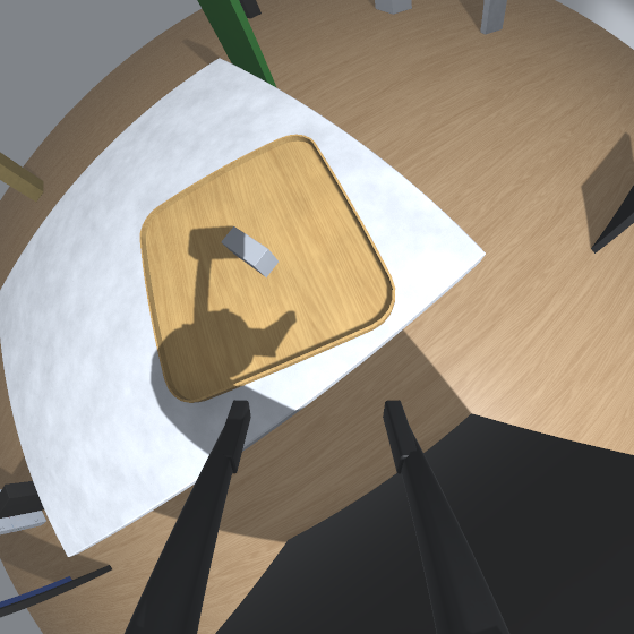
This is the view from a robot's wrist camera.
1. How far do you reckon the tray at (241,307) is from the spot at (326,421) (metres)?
About 0.869 m
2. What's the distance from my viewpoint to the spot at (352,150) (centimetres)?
About 36.9 cm
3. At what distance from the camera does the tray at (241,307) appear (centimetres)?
About 34.7 cm
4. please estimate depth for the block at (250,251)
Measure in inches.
About 12.6 in
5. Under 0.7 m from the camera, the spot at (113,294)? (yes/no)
Yes
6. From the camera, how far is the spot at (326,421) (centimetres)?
About 111.0 cm
